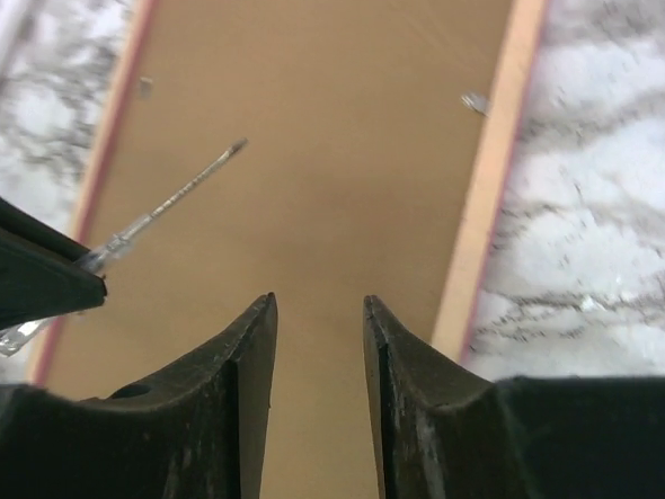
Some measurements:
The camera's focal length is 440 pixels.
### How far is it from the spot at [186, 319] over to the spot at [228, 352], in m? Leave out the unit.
0.232

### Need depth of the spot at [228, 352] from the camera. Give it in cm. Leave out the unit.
9.6

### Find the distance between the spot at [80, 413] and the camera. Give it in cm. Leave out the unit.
4.3

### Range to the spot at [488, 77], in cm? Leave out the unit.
24.3

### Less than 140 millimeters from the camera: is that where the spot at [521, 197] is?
no

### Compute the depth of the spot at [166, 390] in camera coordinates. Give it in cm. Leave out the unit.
7.4

